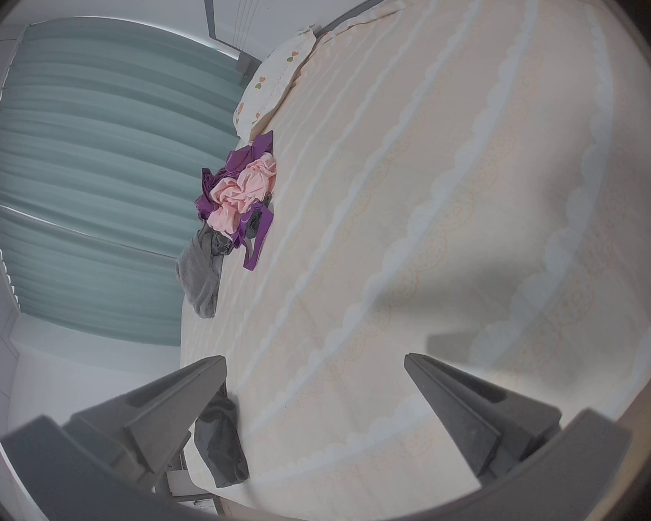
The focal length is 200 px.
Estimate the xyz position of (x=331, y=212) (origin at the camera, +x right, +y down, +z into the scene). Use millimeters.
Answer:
(6, -49, 201)

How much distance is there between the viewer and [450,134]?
11.7cm

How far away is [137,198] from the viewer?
110.7 centimetres

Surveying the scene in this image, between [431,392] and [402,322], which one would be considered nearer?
[431,392]

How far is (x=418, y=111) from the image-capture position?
0.140 metres

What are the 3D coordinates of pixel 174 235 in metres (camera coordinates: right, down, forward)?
(-1.328, -0.229, 1.439)

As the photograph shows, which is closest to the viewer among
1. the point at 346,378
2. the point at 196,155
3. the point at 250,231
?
the point at 346,378

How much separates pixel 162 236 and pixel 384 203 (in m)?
1.935

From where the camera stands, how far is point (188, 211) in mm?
1396

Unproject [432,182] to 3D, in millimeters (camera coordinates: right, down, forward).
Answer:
(76, -54, 124)

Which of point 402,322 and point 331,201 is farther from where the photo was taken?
point 331,201

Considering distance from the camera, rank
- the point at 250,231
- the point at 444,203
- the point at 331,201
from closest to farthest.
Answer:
1. the point at 444,203
2. the point at 331,201
3. the point at 250,231

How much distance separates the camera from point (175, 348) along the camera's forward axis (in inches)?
87.01

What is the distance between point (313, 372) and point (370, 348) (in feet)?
0.220

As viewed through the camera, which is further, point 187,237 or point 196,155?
point 187,237

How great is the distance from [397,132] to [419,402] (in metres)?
0.208

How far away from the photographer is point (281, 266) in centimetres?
25.4

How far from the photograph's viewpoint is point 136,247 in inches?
51.31

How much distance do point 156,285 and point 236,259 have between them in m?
1.970

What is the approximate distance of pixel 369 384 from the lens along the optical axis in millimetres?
125

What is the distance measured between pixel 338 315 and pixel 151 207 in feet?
5.985

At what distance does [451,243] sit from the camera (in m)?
0.109

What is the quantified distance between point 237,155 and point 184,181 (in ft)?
4.378
